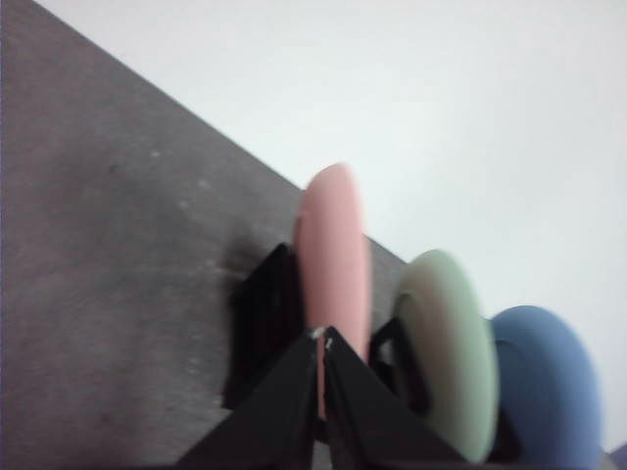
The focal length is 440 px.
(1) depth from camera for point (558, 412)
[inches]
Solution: approximately 15.8 inches
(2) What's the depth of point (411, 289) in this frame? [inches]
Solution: approximately 16.4 inches
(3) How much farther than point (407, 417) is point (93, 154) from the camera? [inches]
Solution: approximately 14.3 inches
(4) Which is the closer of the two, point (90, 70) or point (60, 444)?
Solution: point (60, 444)
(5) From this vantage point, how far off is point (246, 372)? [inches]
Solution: approximately 13.0 inches
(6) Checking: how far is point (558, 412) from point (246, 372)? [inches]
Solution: approximately 11.2 inches
